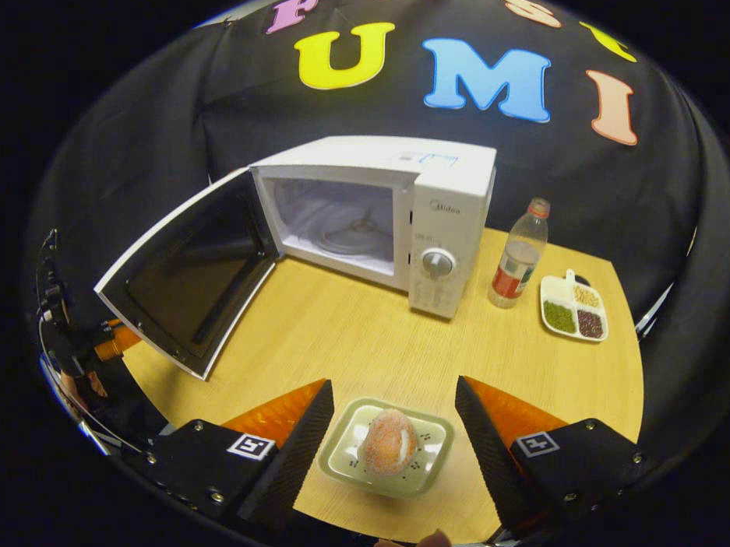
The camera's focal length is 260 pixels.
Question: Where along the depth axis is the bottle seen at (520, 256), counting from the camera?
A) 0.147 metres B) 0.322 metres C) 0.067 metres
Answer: B

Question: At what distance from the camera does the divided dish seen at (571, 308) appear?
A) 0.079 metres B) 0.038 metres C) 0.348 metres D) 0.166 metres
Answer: C

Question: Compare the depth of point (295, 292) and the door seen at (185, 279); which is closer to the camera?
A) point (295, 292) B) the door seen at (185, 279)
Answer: B

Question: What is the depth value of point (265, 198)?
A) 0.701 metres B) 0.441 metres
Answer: B

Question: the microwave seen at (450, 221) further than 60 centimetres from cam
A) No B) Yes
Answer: A

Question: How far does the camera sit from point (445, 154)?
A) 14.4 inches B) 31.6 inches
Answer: A

